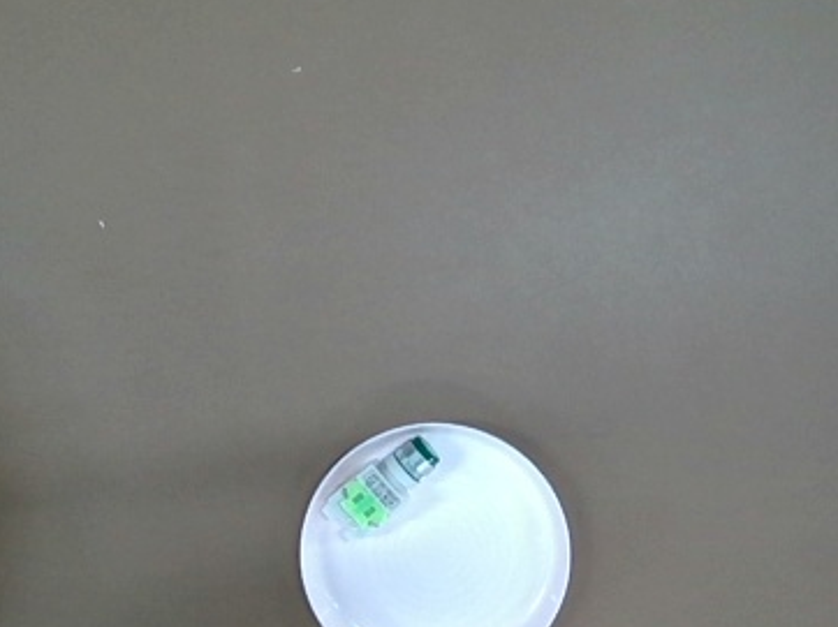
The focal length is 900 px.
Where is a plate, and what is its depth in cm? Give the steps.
Location: (438, 600)
Edge pixels: (302, 555), (570, 555)
Apparent size = 570 - 302 = 268 px
Physical size ≈ 18.4 cm
Depth = focal length · physical size / apparent size = 900 · 18.4 / 268 = 61.8 cm
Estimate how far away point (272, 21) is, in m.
0.586
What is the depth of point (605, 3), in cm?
58.2
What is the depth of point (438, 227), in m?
0.602
